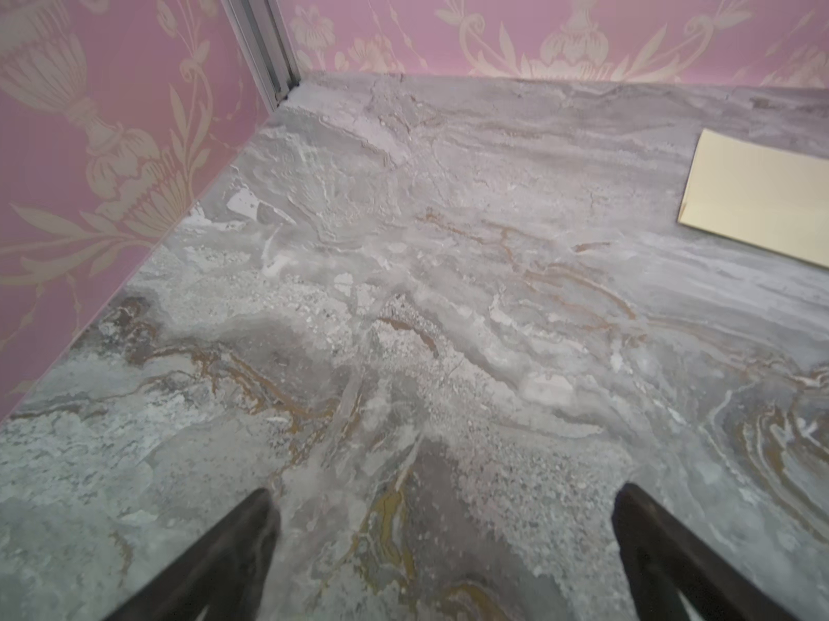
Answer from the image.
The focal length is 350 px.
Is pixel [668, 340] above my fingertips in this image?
yep
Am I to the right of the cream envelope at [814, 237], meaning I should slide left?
nope
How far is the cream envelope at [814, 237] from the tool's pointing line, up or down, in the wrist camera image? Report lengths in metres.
0.030 m up
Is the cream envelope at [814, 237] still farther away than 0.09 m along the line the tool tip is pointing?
yep
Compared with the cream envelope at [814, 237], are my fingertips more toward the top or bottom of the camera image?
bottom
